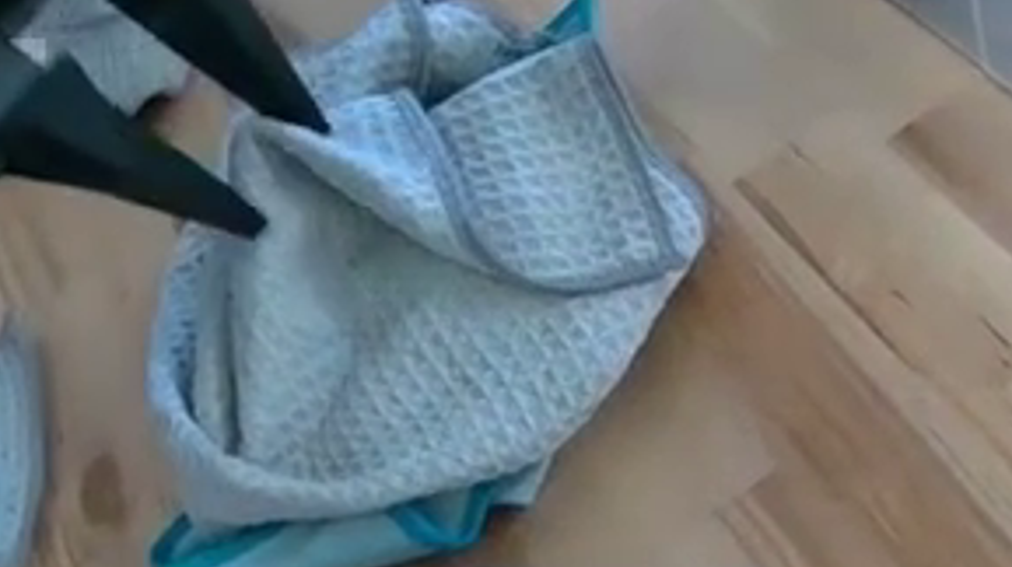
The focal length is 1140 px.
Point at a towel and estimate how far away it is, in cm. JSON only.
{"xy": [421, 309], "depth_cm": 33.9}
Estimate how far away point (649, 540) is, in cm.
33.4
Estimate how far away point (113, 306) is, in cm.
44.8
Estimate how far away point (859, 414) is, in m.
0.332
